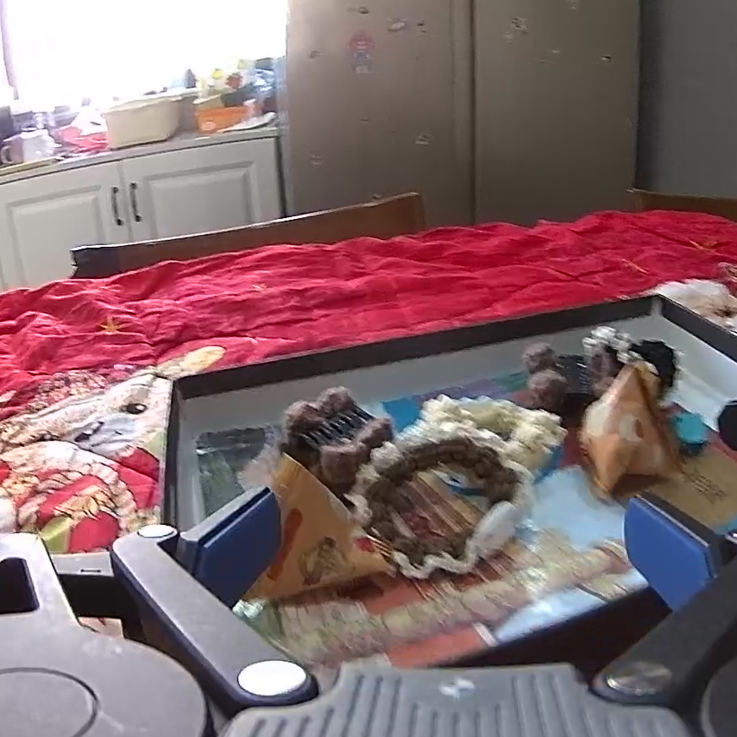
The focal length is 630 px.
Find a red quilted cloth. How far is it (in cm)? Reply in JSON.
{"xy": [252, 306], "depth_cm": 49.8}
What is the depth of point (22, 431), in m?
0.334
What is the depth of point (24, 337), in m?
0.440
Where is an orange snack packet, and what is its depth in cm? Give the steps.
Location: (623, 435)
Edge pixels: (579, 441), (663, 416)
Size in pixels = sqrt((663 - 579)^2 + (441 - 416)^2) = 88 px
True size ≈ 4.1 cm
Depth = focal length * true size / size in pixels = 630 * 4.1 / 88 = 29.4 cm
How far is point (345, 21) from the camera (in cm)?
126.5
